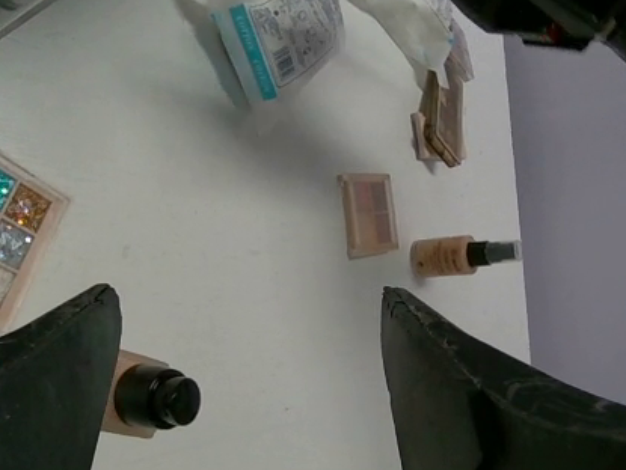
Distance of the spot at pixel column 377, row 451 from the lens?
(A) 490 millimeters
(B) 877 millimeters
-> A
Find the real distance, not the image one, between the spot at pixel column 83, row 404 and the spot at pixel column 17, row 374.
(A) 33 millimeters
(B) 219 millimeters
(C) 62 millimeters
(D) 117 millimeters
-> A
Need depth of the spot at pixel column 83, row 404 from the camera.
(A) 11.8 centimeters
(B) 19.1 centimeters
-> A
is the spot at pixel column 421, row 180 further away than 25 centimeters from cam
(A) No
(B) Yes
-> B
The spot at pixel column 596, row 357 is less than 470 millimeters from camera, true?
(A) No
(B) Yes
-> A
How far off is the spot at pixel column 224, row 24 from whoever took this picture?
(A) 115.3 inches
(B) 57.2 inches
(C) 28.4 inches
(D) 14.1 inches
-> D
